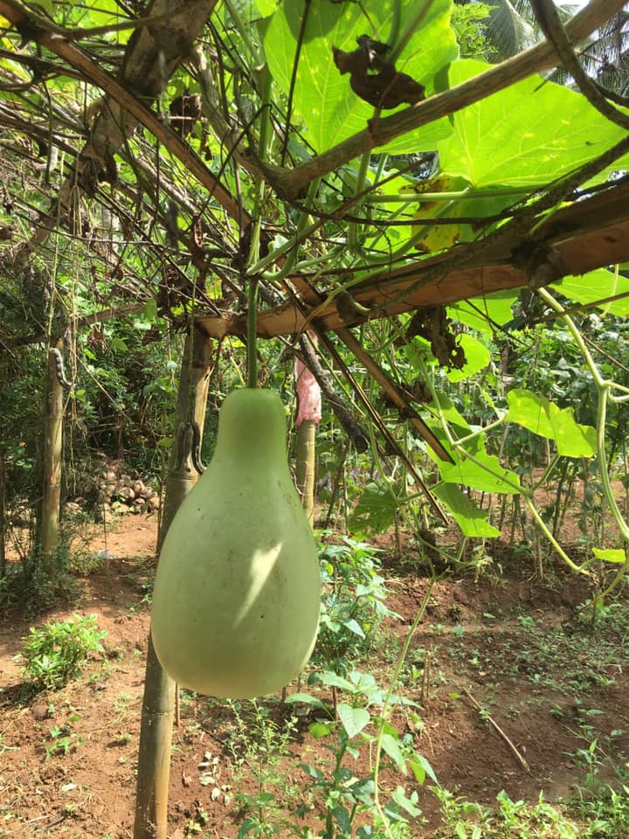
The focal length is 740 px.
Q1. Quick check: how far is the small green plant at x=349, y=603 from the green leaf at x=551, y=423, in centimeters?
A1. 173 cm

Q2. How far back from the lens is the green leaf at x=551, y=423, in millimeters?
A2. 1255 mm

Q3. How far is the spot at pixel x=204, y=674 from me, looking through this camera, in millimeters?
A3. 940 mm

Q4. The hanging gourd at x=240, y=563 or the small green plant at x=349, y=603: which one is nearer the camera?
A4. the hanging gourd

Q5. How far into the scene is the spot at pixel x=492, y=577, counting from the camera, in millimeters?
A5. 4178 mm

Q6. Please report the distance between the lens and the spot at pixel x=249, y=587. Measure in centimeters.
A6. 93 cm

